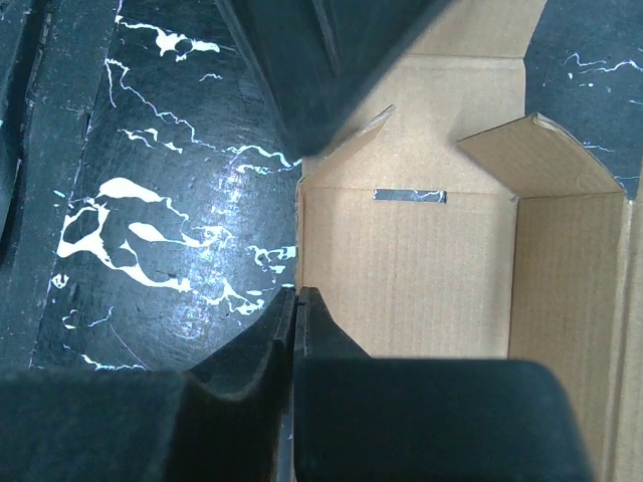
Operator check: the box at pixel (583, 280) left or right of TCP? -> Right
